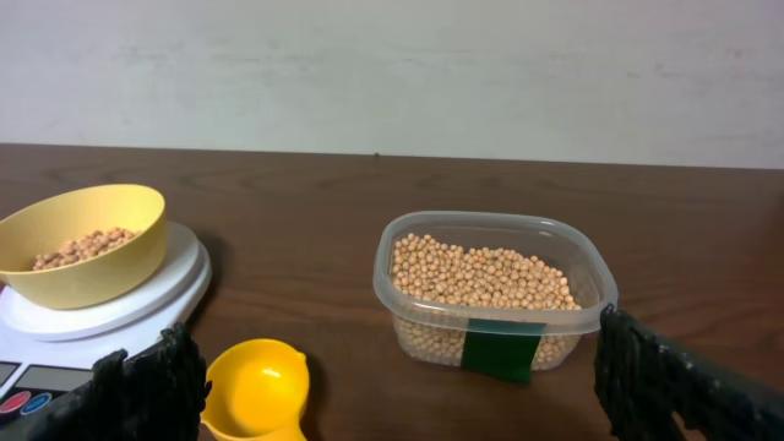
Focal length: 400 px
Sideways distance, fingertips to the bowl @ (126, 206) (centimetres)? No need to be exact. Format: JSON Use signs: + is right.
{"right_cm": -23}

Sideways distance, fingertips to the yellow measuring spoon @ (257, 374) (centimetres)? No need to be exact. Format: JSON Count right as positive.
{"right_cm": -8}

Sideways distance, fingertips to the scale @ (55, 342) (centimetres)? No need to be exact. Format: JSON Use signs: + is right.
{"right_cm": -24}

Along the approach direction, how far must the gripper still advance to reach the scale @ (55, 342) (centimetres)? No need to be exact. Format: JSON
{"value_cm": 14}

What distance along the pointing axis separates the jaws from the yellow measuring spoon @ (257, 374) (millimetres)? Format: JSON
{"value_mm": 118}

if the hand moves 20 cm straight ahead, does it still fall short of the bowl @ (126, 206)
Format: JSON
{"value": true}

